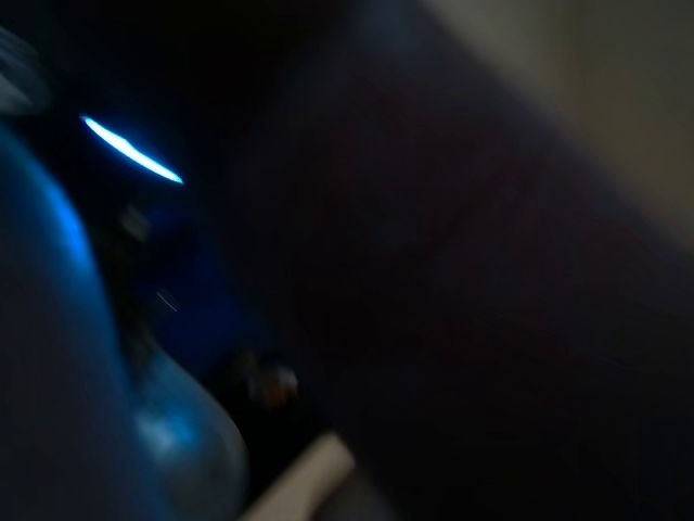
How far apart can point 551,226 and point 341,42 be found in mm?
45

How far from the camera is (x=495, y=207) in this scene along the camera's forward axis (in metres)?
0.067

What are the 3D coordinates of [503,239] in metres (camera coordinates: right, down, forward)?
(0.024, -0.003, 0.066)

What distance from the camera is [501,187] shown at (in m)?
0.067

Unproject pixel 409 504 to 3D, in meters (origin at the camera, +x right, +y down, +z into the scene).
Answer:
(0.009, 0.036, 0.064)

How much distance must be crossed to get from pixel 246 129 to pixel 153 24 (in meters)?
0.026

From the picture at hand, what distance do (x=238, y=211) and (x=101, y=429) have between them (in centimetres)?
3.9

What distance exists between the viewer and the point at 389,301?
0.224 ft

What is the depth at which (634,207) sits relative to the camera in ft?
0.201

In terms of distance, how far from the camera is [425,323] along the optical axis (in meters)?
0.066

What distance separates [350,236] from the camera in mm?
71

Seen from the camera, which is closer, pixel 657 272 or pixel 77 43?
pixel 657 272

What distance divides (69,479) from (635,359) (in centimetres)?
9.9

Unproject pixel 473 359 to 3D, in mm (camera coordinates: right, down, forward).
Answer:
(18, 15, 63)

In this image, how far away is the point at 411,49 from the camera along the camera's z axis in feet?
0.222

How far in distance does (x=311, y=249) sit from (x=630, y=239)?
47mm

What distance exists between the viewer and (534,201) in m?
0.065

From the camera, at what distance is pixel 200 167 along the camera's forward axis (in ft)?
0.261
